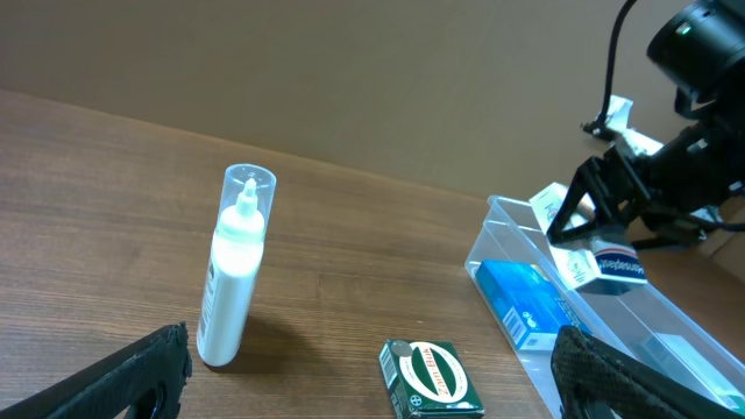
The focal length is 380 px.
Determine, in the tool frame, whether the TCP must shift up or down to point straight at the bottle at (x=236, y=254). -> down
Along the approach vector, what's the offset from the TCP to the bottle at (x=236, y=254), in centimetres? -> 11.4 centimetres
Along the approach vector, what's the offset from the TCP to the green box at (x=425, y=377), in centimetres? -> 12.7 centimetres
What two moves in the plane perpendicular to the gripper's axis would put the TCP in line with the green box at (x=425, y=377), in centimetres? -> right 3.9 centimetres, then down 16.3 centimetres
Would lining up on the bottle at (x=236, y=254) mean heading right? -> nope
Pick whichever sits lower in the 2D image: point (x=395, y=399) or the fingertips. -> point (x=395, y=399)
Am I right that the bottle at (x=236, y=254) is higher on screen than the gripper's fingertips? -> yep
